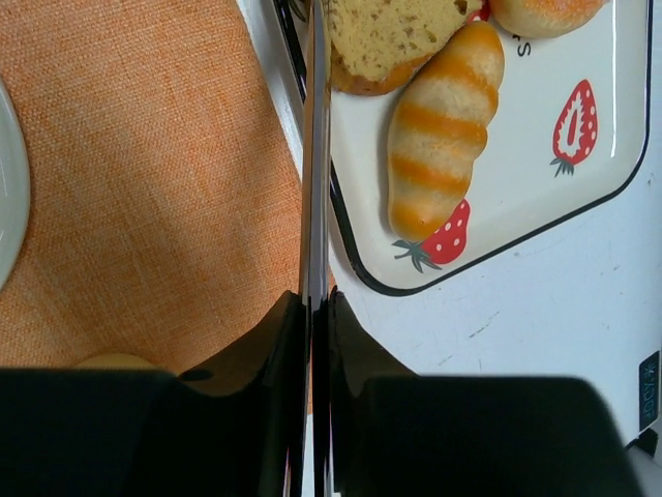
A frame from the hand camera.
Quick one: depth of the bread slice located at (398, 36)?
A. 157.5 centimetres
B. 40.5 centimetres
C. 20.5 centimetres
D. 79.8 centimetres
C. 20.5 centimetres
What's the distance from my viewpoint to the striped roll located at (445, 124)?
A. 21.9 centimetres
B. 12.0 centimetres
A. 21.9 centimetres
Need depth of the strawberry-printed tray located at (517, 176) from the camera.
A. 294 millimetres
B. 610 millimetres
A. 294 millimetres
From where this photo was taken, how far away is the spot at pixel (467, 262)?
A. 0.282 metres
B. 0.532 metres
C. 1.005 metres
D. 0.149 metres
A. 0.282 metres
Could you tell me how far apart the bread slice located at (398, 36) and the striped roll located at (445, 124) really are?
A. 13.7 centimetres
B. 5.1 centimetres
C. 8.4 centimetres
B. 5.1 centimetres
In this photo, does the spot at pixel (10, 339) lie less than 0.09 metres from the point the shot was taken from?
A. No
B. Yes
A. No
